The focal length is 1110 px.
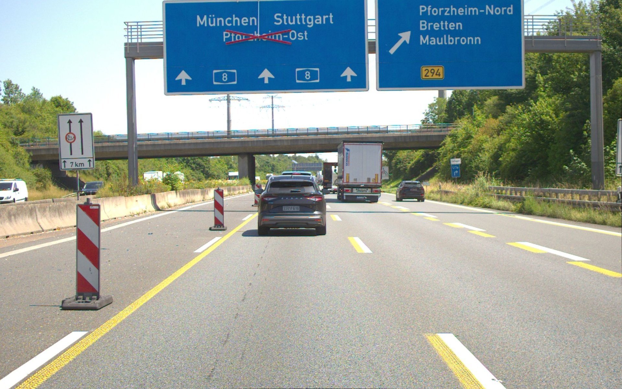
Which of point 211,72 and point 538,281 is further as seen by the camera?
point 211,72

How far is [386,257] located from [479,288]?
604 cm

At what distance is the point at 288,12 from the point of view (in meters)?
50.4

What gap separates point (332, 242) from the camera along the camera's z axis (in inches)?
1050

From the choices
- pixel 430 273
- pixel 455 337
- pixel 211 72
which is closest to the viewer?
pixel 455 337

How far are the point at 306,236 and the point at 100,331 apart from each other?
17.8m

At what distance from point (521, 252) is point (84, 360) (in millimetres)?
16138

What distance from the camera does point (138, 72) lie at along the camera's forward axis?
166ft

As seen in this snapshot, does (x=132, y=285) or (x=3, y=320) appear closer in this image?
(x=3, y=320)

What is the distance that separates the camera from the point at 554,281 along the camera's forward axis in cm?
1692

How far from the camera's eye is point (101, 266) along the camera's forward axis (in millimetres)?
12898

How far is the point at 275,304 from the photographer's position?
13.6 m

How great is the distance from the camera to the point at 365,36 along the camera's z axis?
5043 centimetres

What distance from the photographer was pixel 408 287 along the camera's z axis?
1572cm

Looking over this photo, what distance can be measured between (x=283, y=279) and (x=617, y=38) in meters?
50.6

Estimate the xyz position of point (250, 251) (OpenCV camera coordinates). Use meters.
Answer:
(-1.22, 1.27, 23.35)

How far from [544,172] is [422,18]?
24.8m

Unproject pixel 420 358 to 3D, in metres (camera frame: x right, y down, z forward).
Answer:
(0.96, 1.43, 9.53)

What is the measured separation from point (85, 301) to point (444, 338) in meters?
4.43

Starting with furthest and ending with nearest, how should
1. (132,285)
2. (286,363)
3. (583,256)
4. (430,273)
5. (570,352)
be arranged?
(583,256), (430,273), (132,285), (570,352), (286,363)

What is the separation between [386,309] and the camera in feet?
42.6

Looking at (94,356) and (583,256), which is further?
(583,256)

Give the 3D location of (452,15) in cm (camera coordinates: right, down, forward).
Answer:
(649, -789, 5039)
